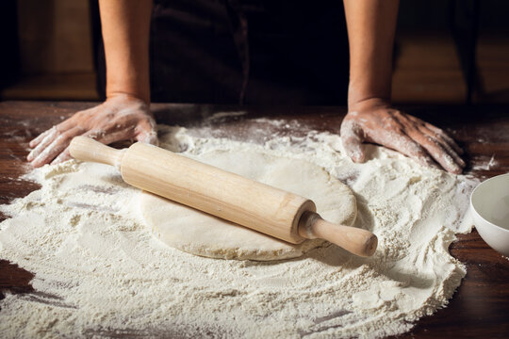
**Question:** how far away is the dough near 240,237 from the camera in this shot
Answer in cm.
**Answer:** Approx. 98.5 cm

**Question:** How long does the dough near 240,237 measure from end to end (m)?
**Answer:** Approx. 0.258 m

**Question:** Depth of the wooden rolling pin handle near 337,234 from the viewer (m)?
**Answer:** Approx. 0.923 m

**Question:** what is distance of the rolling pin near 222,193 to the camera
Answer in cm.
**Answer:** Approx. 99.0 cm

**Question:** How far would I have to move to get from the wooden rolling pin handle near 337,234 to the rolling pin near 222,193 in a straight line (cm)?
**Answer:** Approx. 15.7 cm

